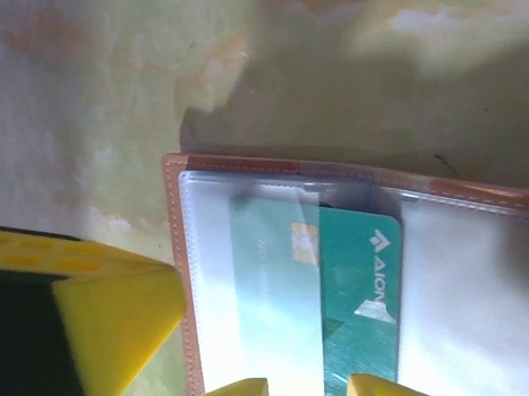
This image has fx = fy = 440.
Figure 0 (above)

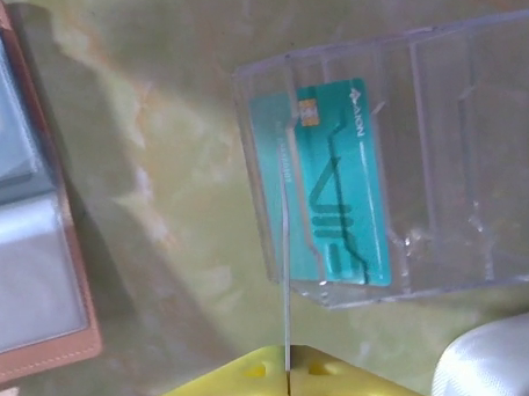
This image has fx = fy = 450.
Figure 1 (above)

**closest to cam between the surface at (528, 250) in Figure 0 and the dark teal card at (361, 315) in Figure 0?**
The closer one is the surface at (528, 250) in Figure 0.

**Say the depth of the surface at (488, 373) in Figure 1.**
Close to 0.214 metres.

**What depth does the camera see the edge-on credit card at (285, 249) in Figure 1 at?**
I'd estimate 0.219 metres.

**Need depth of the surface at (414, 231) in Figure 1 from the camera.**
Maybe 0.231 metres.

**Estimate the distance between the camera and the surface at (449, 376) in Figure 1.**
Close to 0.234 metres.

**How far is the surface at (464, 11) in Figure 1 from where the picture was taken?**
Around 0.214 metres.

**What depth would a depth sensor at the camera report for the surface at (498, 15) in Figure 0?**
It's roughly 0.086 metres from the lens.

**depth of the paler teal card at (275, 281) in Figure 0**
Depth: 0.127 metres.

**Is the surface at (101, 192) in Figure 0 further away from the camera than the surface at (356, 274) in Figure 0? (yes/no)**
yes

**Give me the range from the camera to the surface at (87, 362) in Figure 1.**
It's 0.223 metres away.

